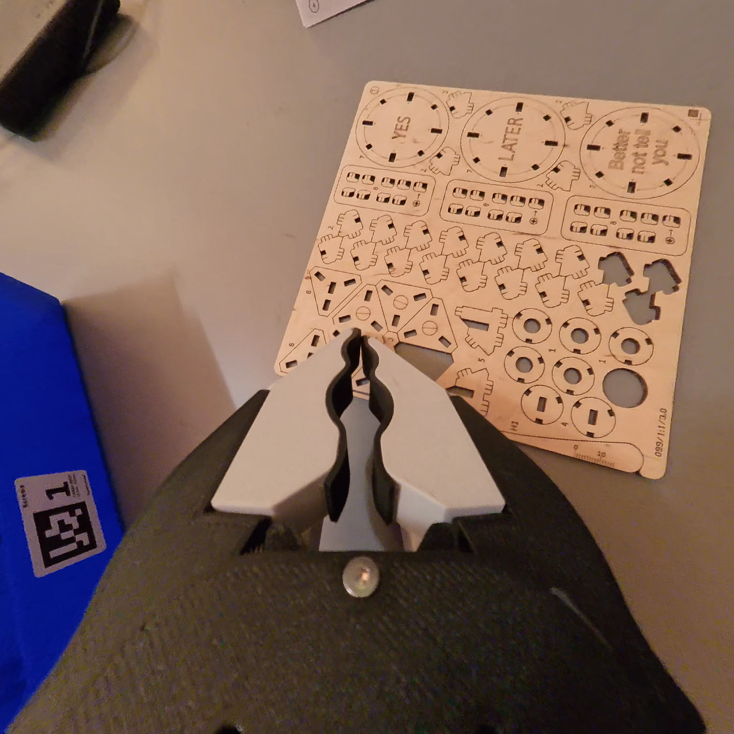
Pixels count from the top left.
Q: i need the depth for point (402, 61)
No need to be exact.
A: 19 cm
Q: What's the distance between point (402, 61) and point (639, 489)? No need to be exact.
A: 27 cm
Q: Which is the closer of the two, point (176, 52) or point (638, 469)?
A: point (638, 469)
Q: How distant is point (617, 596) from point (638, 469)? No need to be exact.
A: 11 cm
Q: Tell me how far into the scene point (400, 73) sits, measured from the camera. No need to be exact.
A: 19 cm
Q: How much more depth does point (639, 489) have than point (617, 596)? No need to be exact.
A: 8 cm
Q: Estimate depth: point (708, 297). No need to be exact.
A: 14 cm
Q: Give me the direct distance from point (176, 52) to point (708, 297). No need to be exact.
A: 36 cm
